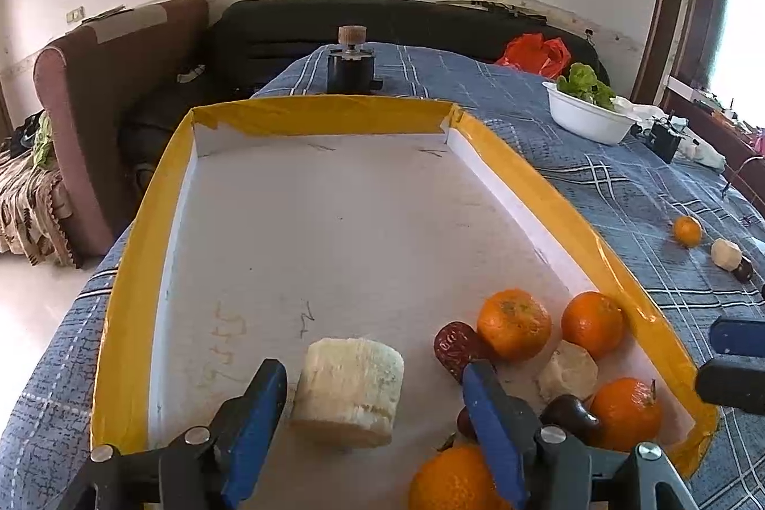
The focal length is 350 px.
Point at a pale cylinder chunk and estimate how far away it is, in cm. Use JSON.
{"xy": [349, 392], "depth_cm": 10.6}
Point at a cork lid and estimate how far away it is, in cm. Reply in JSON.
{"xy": [352, 35], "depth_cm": 35.9}
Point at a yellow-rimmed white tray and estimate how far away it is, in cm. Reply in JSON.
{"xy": [161, 232], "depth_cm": 16.2}
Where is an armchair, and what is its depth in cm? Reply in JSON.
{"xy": [93, 119], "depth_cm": 79.8}
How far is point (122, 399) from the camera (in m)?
0.092
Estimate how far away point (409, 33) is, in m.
1.248
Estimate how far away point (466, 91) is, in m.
0.450
